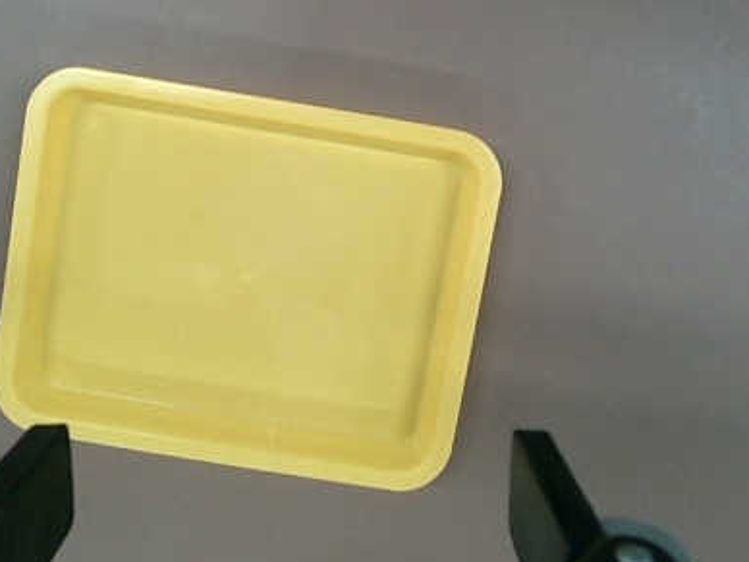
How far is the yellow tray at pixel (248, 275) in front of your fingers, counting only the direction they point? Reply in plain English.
The along-axis distance from the fingertips to the yellow tray at pixel (248, 275) works out to 15.1in.
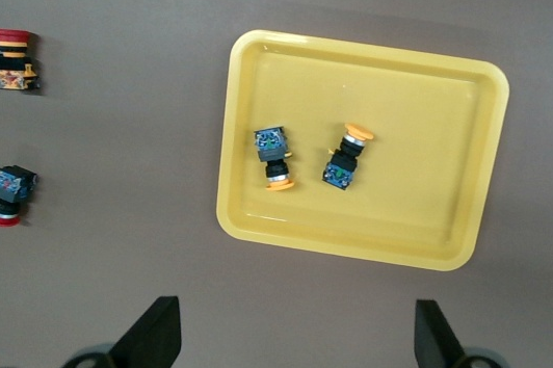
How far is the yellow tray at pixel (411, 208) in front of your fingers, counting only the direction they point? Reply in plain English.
The along-axis distance from the fingertips to the yellow tray at pixel (411, 208) works out to 14.2in.
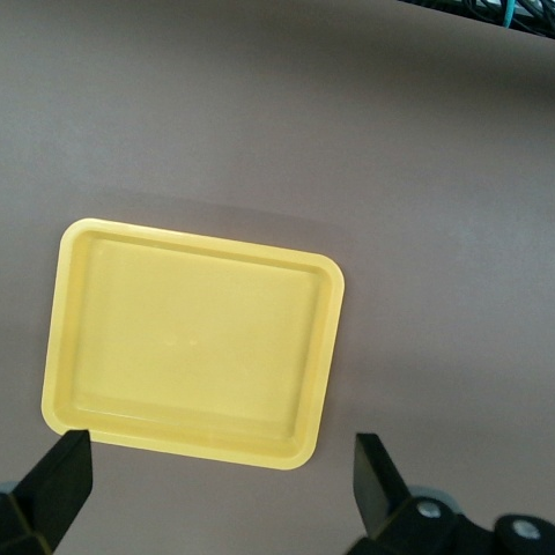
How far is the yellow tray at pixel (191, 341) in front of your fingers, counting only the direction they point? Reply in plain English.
The along-axis distance from the fingertips to the yellow tray at pixel (191, 341) works out to 15.2in.
